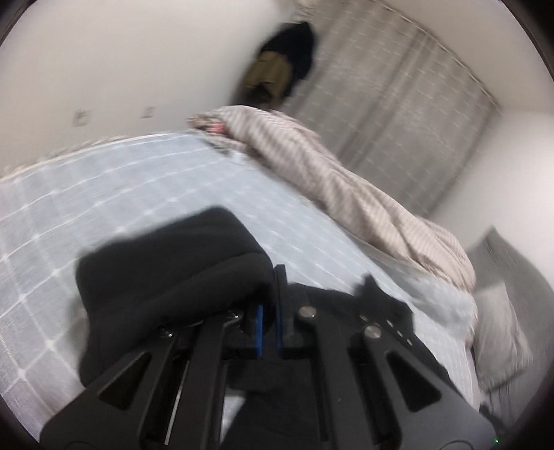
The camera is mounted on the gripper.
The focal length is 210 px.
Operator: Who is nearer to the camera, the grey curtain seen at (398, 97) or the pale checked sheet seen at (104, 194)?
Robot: The pale checked sheet.
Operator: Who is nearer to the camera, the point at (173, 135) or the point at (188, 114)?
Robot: The point at (173, 135).
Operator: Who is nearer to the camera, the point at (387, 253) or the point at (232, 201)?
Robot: The point at (232, 201).
